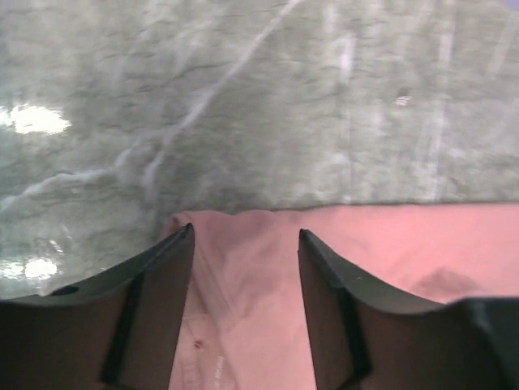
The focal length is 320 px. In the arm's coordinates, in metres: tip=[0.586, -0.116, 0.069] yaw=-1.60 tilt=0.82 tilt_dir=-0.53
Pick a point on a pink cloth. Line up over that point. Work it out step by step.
Pink cloth: at (244, 340)
Where the gripper would land: (212, 212)
Error right in the picture ≈ 0.024 m
Error up in the picture ≈ -0.096 m
Picture right, in the arm's axes = (cos(yaw), sin(yaw)) = (cos(-1.60), sin(-1.60)) = (-0.029, -1.000)
Picture up, in the arm's axes = (-sin(yaw), cos(yaw)) = (1.000, -0.029)
Move = error right * picture right + error up * picture up = 0.024 * (-0.029, -1.000) + (-0.096) * (1.000, -0.029) = (-0.097, -0.021) m
Target = tip + move = (0.586, -0.116) + (-0.097, -0.021) = (0.489, -0.137) m
Distance to move = sqrt((-0.097)^2 + (-0.021)^2) = 0.099 m
Already lined up (within 0.02 m)? 0.099 >= 0.02, so no
